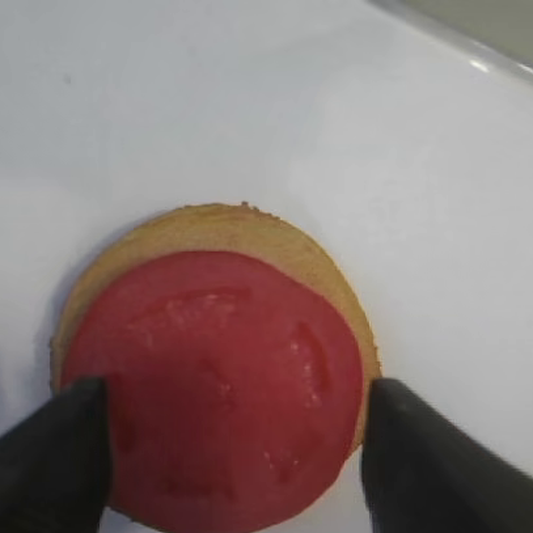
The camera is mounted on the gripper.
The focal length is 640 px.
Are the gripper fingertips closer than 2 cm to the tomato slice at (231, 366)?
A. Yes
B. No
B. No
